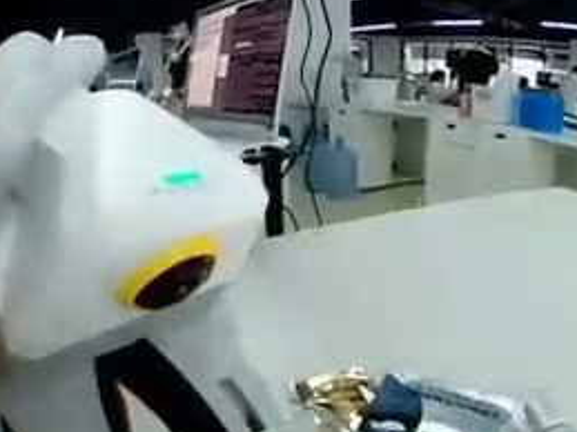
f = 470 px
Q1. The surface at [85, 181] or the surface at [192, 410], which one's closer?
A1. The surface at [85, 181]

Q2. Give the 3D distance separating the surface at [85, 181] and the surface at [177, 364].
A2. 7.7 cm

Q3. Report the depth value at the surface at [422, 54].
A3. 569.4 cm

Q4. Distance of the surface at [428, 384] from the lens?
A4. 32.9 cm

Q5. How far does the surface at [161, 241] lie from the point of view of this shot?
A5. 9.5 cm

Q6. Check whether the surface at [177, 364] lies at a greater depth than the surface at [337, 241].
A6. No

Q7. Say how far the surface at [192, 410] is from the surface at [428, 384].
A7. 24.0 cm

